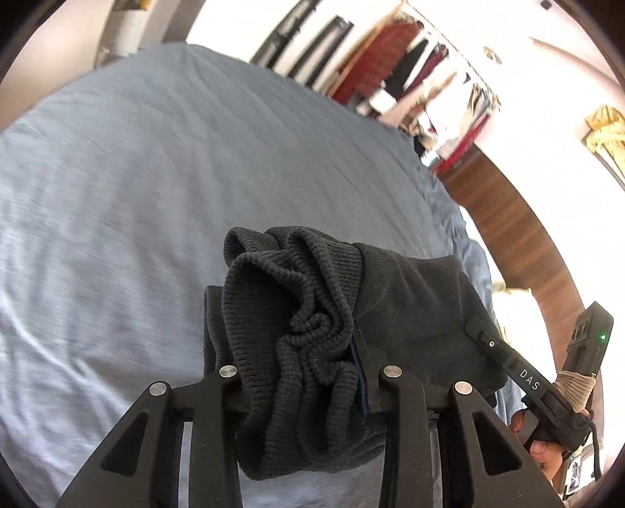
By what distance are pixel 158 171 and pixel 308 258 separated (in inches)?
12.40

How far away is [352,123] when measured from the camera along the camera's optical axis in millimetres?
935

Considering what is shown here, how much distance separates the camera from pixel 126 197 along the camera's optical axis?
0.237 m

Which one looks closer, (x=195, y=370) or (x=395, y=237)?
(x=195, y=370)

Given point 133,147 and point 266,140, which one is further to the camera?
point 266,140

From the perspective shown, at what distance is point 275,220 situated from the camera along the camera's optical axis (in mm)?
361

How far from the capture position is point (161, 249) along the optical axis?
238 mm

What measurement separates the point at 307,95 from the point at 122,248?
3.227 feet

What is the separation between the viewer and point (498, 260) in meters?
1.016

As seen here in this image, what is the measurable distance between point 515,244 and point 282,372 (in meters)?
1.397

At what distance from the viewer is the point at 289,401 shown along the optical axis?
0.077 m

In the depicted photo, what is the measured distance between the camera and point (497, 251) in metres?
1.027

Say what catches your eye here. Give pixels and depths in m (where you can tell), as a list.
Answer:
- blue-grey bedsheet (176, 176): 0.299 m
- wooden headboard (520, 235)
- bunched ribbed cuffs (289, 297): 0.102 m
- pants (410, 305)

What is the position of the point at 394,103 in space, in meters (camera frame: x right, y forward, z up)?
(0.437, 0.991, 0.840)

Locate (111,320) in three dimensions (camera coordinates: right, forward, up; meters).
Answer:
(-0.195, 0.171, -0.054)

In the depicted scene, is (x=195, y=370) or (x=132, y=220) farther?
(x=132, y=220)

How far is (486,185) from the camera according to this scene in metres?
1.133
